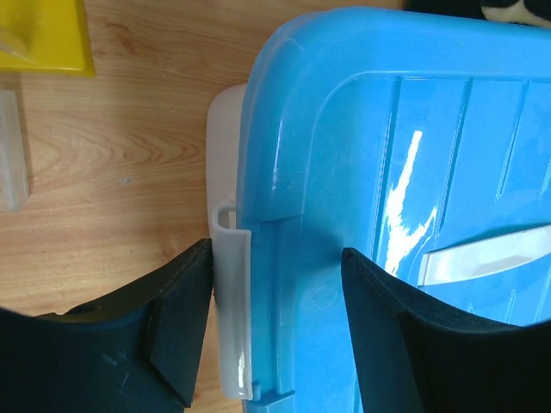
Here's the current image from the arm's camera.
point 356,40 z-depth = 11.8 centimetres
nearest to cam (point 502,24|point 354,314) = point 354,314
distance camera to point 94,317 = 6.6 centimetres
